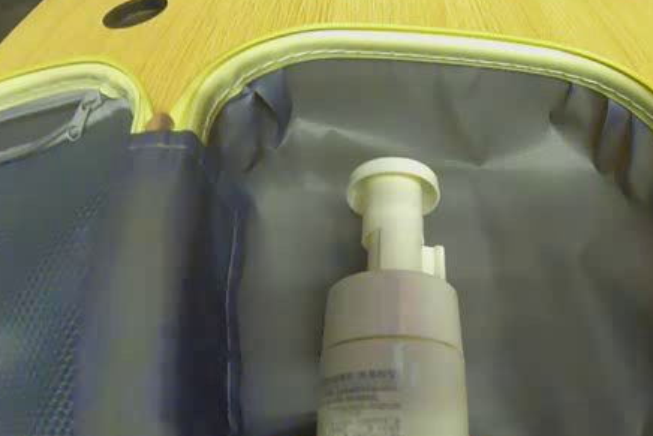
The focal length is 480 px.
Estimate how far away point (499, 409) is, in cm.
17.5
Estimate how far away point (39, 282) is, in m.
0.16
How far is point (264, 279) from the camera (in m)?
0.19
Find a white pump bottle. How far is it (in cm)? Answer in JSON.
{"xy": [393, 409], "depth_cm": 12.6}
